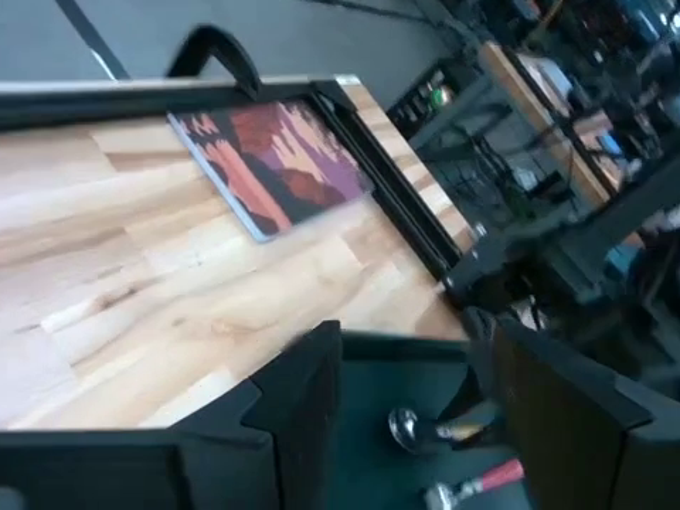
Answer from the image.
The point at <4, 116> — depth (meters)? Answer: The depth is 0.346 m.
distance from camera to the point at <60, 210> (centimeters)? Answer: It's 34.6 cm away.
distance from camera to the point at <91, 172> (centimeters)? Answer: Around 37.8 cm.
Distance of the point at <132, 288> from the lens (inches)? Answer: It's 13.7 in away.
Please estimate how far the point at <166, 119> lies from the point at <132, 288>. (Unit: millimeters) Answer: That's roughly 191 mm.
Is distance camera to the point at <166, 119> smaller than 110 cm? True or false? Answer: true
